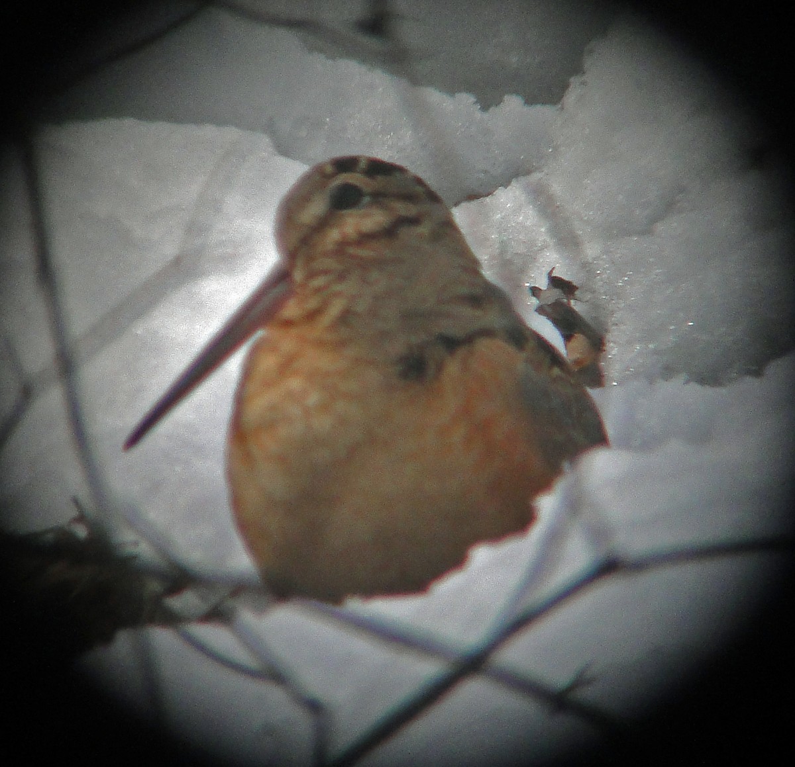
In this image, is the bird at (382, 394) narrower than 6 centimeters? no
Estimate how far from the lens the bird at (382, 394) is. The bird at (382, 394) sits about 18.9 centimeters away.
